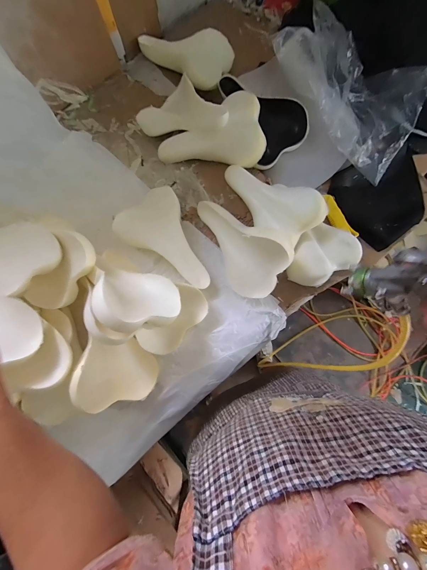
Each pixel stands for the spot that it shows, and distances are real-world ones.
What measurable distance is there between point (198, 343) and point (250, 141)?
47.6cm

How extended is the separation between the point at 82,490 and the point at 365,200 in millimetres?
732

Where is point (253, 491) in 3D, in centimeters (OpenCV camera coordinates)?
(3.1, 16.1, 19.6)

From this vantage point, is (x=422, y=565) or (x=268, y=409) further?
(x=268, y=409)

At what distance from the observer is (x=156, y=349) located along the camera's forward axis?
20.76 inches

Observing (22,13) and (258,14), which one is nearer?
(22,13)

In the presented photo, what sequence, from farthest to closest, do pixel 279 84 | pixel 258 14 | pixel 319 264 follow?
1. pixel 258 14
2. pixel 279 84
3. pixel 319 264

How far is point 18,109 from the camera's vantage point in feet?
1.980

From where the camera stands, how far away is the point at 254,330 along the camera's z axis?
1.868ft

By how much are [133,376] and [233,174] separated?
1.629 feet

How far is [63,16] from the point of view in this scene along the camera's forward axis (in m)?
0.556

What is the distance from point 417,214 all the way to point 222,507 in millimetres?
704

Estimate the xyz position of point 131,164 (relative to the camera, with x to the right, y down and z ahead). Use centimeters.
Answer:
(-21.1, -31.1, 65.0)

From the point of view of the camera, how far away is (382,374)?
1223mm

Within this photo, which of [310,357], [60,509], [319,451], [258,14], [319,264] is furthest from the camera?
[310,357]

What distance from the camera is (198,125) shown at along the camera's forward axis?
1.850ft

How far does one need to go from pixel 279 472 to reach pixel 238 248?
40.3 cm

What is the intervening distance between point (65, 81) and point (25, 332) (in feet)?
2.109

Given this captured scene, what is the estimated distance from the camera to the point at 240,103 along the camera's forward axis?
1.795 ft

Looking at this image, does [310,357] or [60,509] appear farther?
[310,357]

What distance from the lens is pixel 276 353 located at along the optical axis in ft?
4.091

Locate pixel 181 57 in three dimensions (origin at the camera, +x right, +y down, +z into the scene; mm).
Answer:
(-79, -563, 622)

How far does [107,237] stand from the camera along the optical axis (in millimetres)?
601
